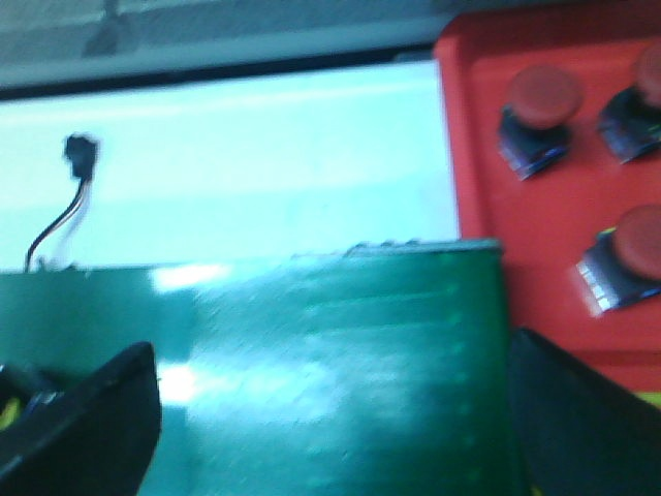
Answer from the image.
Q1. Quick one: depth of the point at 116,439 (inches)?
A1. 3.6 in

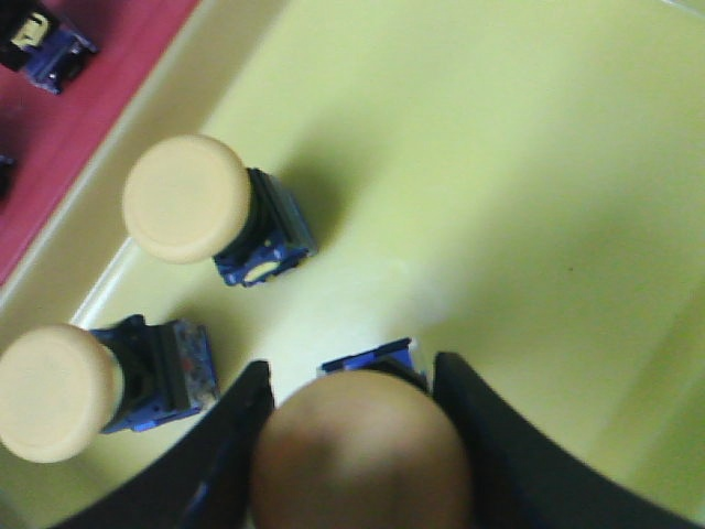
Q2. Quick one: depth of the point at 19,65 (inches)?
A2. 9.3 in

